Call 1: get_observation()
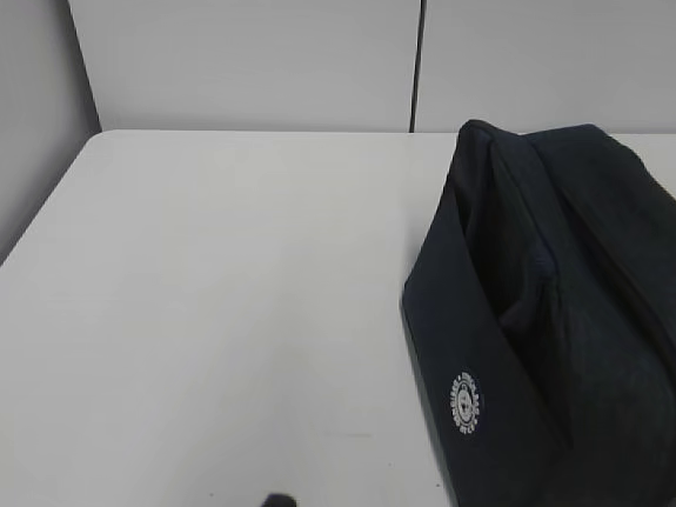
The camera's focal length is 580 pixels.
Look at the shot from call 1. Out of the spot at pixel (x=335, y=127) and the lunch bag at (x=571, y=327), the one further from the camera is the spot at pixel (x=335, y=127).
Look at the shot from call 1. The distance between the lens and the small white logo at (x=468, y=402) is three hundred forty-two millimetres.
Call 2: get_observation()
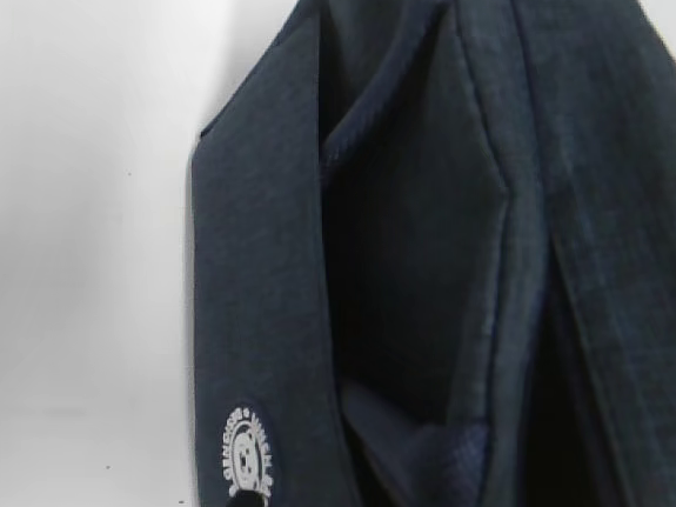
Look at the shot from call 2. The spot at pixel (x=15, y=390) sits two hundred sixty-two millimetres from the camera.
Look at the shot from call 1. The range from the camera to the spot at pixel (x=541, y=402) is two hundred eighty-one millimetres.
